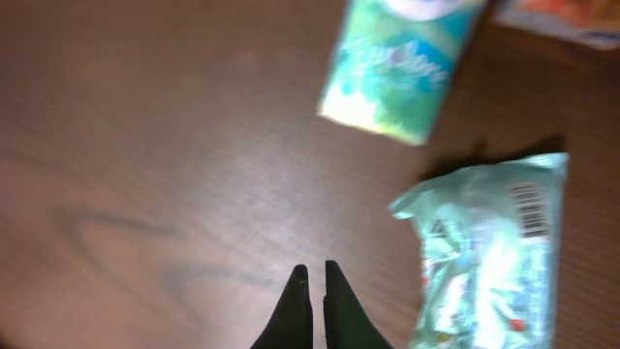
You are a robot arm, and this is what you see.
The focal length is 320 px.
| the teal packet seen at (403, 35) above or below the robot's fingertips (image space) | above |
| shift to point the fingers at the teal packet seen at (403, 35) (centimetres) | right 4.1 / up 6.9 |
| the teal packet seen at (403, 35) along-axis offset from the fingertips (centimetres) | 7.5 |
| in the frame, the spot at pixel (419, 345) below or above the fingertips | below |
